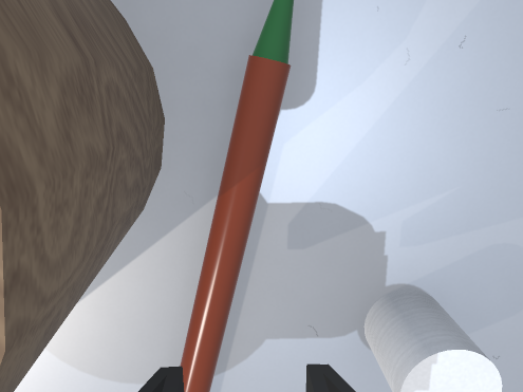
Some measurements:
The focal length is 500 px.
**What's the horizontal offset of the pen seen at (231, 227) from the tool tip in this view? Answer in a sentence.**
For the fingers to line up with the pen seen at (231, 227), the hand should shift 0.003 meters left.

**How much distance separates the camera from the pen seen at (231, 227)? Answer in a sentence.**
As far as I can tell, the pen seen at (231, 227) is 0.116 meters from the camera.

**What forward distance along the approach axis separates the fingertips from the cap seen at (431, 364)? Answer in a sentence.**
In the gripper's forward direction, the gap from the tips to the cap seen at (431, 364) measures 0.009 meters.

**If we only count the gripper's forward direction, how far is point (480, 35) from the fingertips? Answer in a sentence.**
The approach-axis offset between the TCP and point (480, 35) is 0.041 meters.

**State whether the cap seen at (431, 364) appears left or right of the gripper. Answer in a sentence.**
In the photo, the cap seen at (431, 364) is found to the right of the gripper.

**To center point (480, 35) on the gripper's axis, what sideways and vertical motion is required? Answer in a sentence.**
To line the gripper up with point (480, 35), it should move 0.052 meters right and 0.061 meters up.

